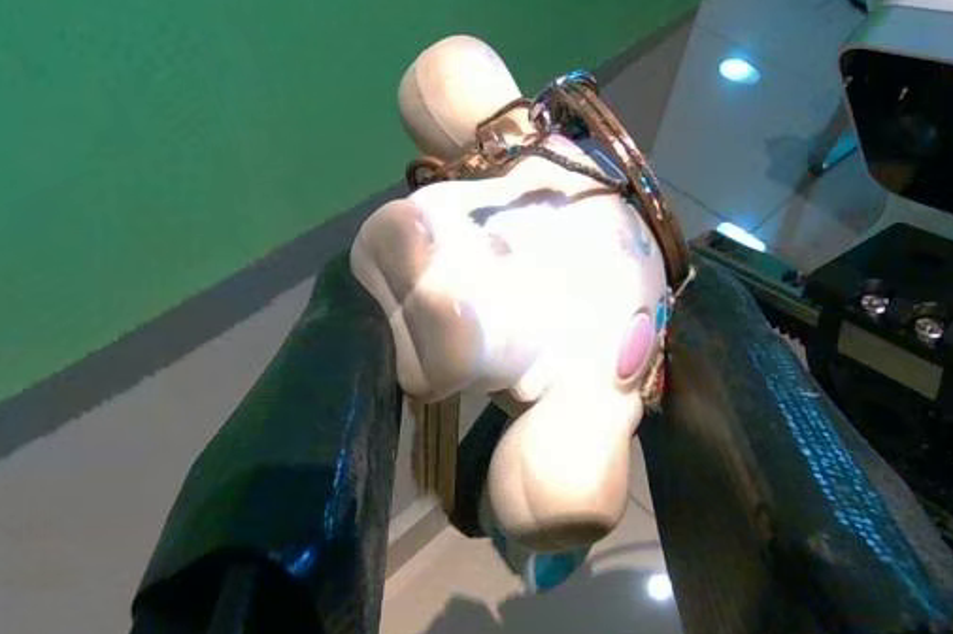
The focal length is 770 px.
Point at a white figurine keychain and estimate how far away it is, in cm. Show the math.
Location: (527, 274)
Edge pixels: (353, 249), (663, 341)
Apparent size = √((663 − 353)² + (341 − 249)²) = 323 px
Physical size ≈ 3.5 cm
Distance from the camera = focal length × physical size ÷ apparent size = 770 × 3.5 ÷ 323 = 8.3 cm
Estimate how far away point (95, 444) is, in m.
0.406
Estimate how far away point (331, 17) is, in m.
0.347
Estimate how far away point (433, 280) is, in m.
0.077
